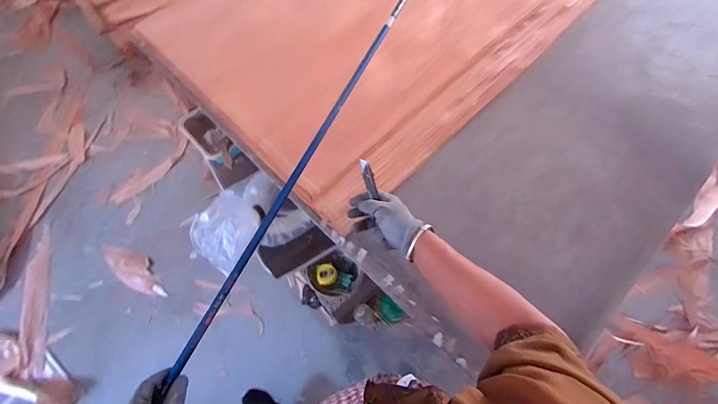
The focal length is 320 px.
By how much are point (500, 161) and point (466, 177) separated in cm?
8.4

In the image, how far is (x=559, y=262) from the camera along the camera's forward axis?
613 millimetres

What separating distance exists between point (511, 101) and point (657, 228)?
392mm

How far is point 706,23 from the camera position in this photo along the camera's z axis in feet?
2.852

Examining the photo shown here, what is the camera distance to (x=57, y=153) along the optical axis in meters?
1.765

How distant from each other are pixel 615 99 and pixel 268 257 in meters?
0.915

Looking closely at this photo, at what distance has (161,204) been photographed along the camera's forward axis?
1565 millimetres

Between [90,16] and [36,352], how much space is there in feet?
5.890

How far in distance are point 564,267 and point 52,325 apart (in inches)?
73.93

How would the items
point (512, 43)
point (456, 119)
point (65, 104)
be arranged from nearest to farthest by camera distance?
point (456, 119) < point (512, 43) < point (65, 104)

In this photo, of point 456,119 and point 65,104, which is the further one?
point 65,104

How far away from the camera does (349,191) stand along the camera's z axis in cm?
67.3

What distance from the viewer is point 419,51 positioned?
83.7cm

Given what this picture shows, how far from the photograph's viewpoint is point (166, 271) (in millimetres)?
1443

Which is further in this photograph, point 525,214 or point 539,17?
point 539,17

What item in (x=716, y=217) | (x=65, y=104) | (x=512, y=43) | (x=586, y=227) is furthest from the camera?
(x=65, y=104)

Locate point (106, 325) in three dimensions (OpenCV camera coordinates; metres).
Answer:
(-1.052, 0.516, 1.355)

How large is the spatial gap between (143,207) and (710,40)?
2129 mm

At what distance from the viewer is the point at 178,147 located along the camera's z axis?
5.691 feet

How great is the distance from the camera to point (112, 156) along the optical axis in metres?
1.735

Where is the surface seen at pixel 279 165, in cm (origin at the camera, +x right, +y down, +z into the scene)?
(-17.3, -7.9, 70.7)

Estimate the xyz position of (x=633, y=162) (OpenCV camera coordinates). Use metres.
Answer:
(0.596, -0.085, 0.705)

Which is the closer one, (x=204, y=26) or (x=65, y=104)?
(x=204, y=26)
